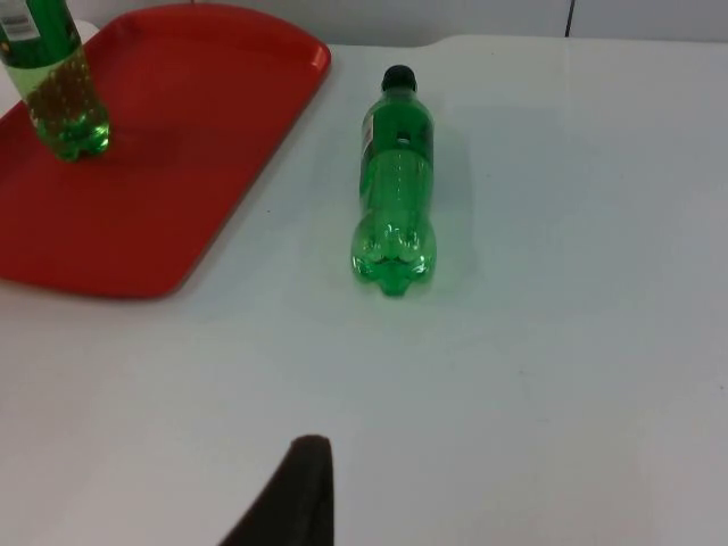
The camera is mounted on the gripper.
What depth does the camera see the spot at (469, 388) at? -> Roughly 45.1 centimetres.
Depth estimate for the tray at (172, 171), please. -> Roughly 60.6 centimetres.
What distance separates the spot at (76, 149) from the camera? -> Roughly 61.1 centimetres.
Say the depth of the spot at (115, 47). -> Roughly 73.3 centimetres.
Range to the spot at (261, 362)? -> Roughly 47.3 centimetres.
